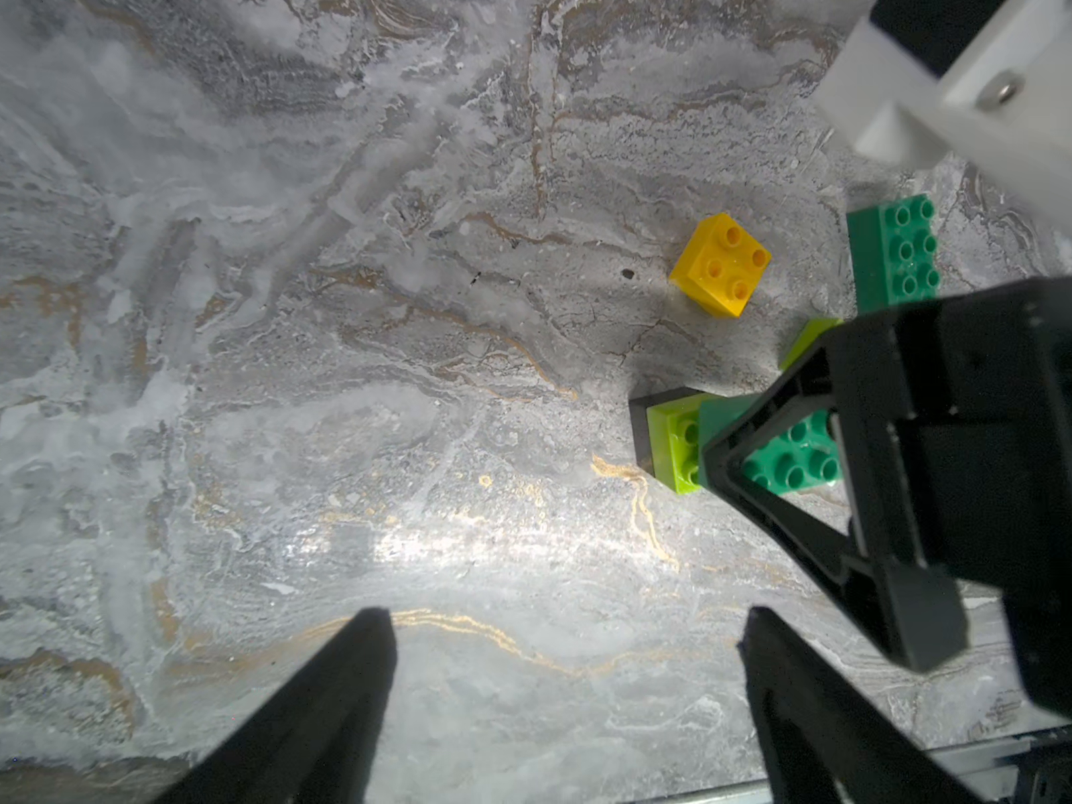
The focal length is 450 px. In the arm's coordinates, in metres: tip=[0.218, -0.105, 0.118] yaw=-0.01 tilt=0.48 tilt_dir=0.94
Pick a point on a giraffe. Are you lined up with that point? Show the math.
Giraffe: at (679, 452)
Going straight down, the gripper lands at: (498, 483)
Gap right in the image ≈ 0.068 m
Gap up in the image ≈ 0.018 m
Image right, in the arm's axes = (cos(yaw), sin(yaw)) = (cos(-0.01), sin(-0.01)) = (1.000, -0.010)
Image up, in the arm's axes = (-sin(yaw), cos(yaw)) = (0.010, 1.000)
Move = gap right · image right + gap up · image up = 0.068 · (1.000, -0.010) + 0.018 · (0.010, 1.000) = (0.068, 0.017) m
Goal = tip + move = (0.218, -0.105) + (0.068, 0.017) = (0.286, -0.088) m
Length of the move = √(0.068² + 0.017²) = 0.070 m
Lined up (within 0.02 m)? 0.070 ≥ 0.02, so no
